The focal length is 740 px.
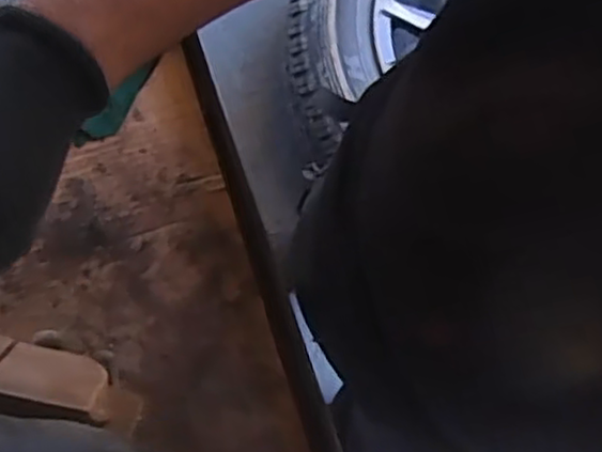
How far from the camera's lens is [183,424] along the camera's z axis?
531 millimetres

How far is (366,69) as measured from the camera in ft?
3.963

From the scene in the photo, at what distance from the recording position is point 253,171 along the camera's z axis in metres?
1.373

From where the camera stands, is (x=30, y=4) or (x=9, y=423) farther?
(x=30, y=4)

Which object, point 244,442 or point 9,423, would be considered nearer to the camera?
point 9,423

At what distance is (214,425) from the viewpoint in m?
0.535

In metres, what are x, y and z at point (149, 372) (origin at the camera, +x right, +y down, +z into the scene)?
(-0.110, 0.105, 0.531)

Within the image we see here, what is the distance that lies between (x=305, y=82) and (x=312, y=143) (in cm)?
10.6

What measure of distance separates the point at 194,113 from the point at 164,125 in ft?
0.086

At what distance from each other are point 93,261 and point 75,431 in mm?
284

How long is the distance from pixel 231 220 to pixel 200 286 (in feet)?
0.184

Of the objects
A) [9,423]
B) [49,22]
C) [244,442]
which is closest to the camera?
[9,423]

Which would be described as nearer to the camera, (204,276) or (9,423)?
(9,423)

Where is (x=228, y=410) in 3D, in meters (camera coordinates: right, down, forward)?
(-0.054, 0.132, 0.537)

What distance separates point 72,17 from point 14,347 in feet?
0.514

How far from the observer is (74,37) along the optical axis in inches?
11.75

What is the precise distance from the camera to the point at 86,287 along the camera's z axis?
1.763 feet

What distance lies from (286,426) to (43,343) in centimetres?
23.0

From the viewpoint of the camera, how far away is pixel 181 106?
574mm

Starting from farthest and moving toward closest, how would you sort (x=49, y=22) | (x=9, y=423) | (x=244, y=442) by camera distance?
(x=244, y=442) → (x=49, y=22) → (x=9, y=423)

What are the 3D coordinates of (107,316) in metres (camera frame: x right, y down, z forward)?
(-0.144, 0.067, 0.539)

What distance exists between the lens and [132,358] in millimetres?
539

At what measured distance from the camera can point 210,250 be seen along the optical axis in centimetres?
55.3
